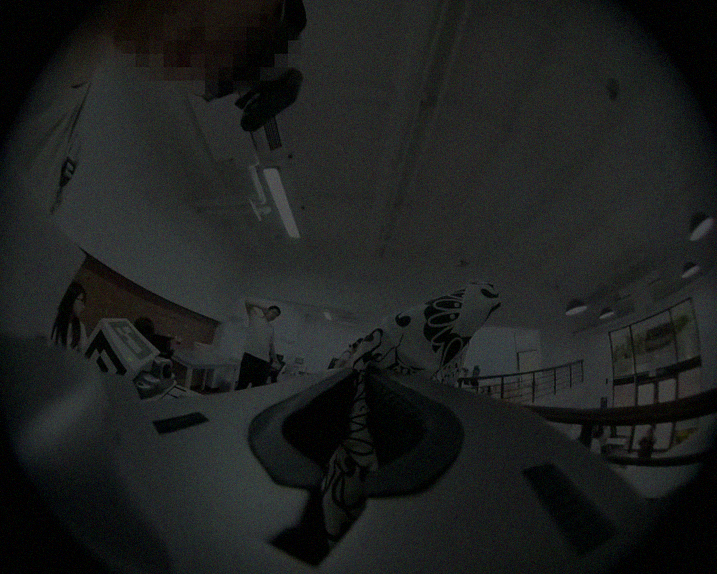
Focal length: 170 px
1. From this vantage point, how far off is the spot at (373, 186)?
2.58 metres
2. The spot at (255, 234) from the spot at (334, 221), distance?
1.72 metres
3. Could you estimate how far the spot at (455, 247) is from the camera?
3.11 metres
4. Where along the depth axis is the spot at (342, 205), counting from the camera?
2.99 metres
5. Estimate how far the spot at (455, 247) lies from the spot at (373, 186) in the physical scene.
1.98 metres
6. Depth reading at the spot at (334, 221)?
3.41 metres
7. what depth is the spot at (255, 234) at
3.21 metres
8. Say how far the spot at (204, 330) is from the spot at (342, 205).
3.43 metres
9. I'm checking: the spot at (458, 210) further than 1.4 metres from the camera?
Yes
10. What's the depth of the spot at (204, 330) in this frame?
2.35 metres
